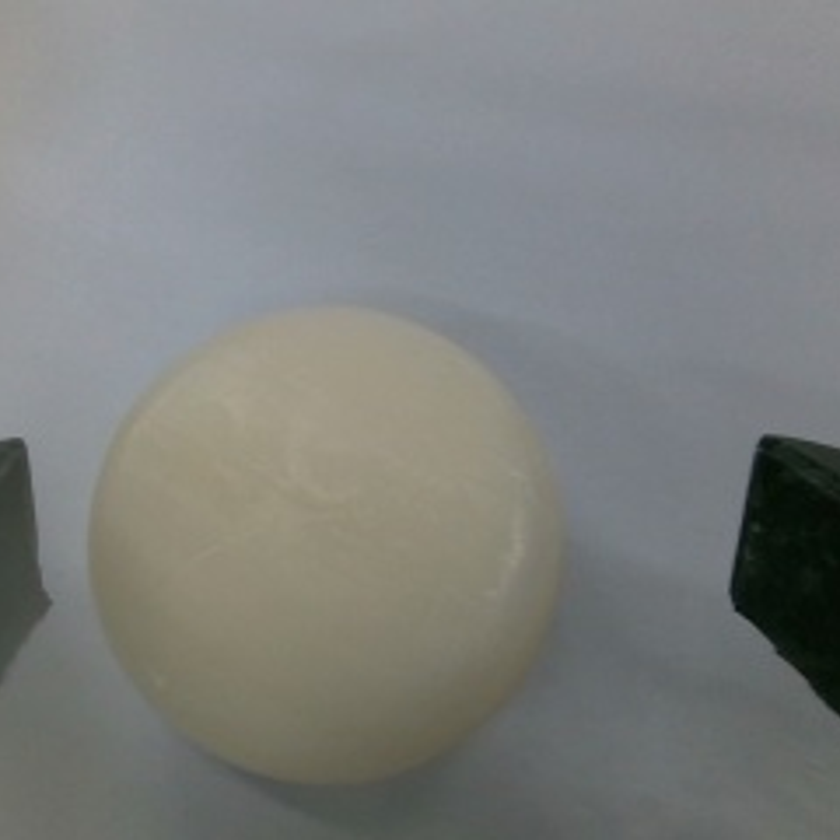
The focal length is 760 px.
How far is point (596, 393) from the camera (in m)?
0.139
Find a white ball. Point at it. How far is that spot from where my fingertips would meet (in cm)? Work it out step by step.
Where the fingertips would meet: at (373, 463), depth: about 11.2 cm
White ball: at (327, 533), depth: about 10.0 cm
Ahead = object depth - fingertip depth = 10.0 - 11.2 = -1.2 cm
Right of the fingertips: about -0.7 cm
Down from the fingertips: about 0.8 cm
Distance = sqrt(ahead^2 + right^2 + down^2) = sqrt((-1.2)^2 + (-0.7)^2 + 0.8^2) = 1.6 cm
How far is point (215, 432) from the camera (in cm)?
10.6
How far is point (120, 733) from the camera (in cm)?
13.0
